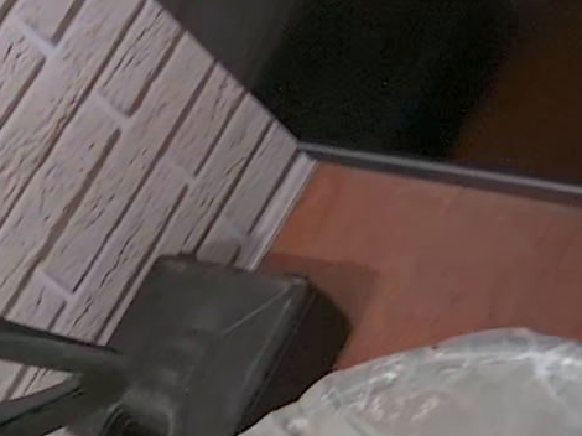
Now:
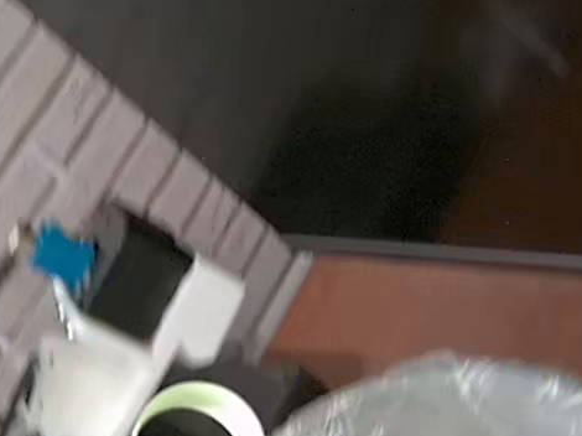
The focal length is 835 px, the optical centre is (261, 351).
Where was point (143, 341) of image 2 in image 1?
moved
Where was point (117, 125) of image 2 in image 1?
out of view
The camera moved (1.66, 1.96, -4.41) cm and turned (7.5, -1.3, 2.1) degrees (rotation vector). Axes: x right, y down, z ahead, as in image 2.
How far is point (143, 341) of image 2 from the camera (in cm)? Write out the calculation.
Same point in image 1: it moved, so can't triangulate
Depth ≈ 25.4 cm
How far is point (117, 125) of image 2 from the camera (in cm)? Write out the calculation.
Same point in image 1: out of view, so can't triangulate
Depth ≈ 84.9 cm
